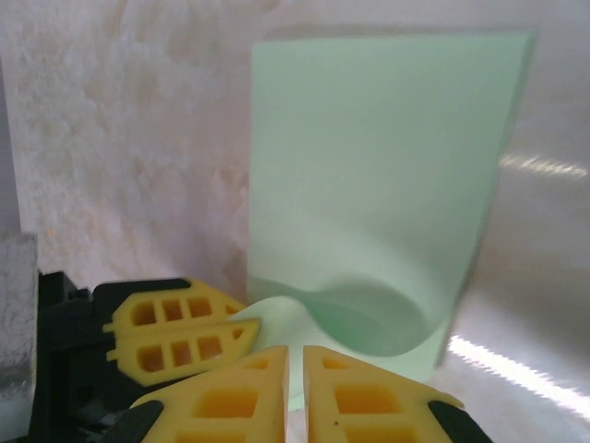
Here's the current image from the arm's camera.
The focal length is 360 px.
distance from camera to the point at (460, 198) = 11 centimetres
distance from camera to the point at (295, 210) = 15 centimetres
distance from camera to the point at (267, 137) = 15 centimetres
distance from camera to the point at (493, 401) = 11 centimetres
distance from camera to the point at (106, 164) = 27 centimetres
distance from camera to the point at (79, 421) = 12 centimetres
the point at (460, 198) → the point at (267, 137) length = 8 centimetres
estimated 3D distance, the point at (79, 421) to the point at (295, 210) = 10 centimetres
